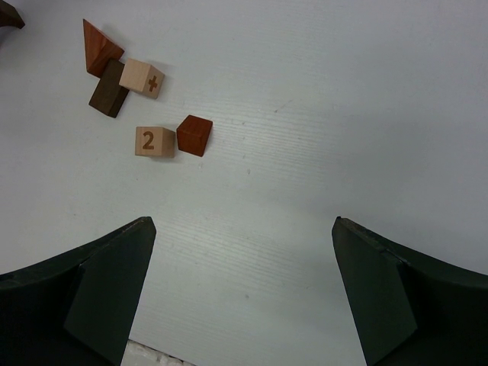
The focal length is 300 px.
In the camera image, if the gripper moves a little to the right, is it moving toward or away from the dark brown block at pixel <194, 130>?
Away from.
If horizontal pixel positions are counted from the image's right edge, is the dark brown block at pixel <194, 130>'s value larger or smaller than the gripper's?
Larger.
